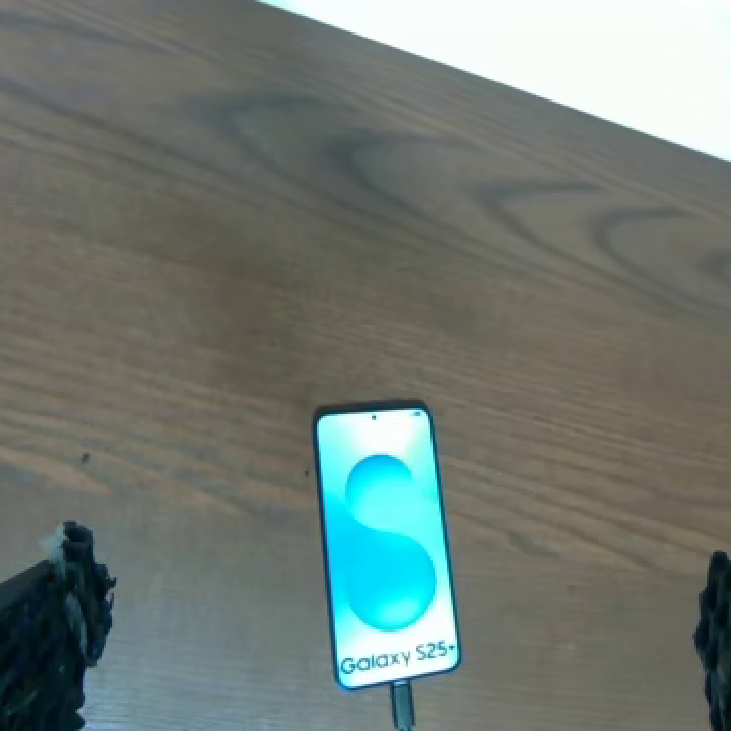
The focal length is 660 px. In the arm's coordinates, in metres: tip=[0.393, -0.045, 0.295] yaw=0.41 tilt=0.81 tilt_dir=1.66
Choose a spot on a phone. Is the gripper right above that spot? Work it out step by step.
Phone: pixel (392, 610)
Going straight down, the gripper lands at: (236, 577)
Gap right in the picture: about 0.090 m
Gap up in the picture: about -0.017 m
Picture right, in the arm's axes = (cos(yaw), sin(yaw)) = (cos(0.41), sin(0.41)) = (0.917, 0.399)
Picture up, in the arm's axes = (-sin(yaw), cos(yaw)) = (-0.399, 0.917)
Move = gap right * picture right + gap up * picture up = 0.090 * (0.917, 0.399) + (-0.017) * (-0.399, 0.917) = (0.089, 0.020) m
Goal = tip + move = (0.393, -0.045) + (0.089, 0.020) = (0.482, -0.025) m
Distance to move = sqrt(0.089^2 + 0.020^2) = 0.091 m
Lined up (within 0.02 m)? 0.091 >= 0.02, so no
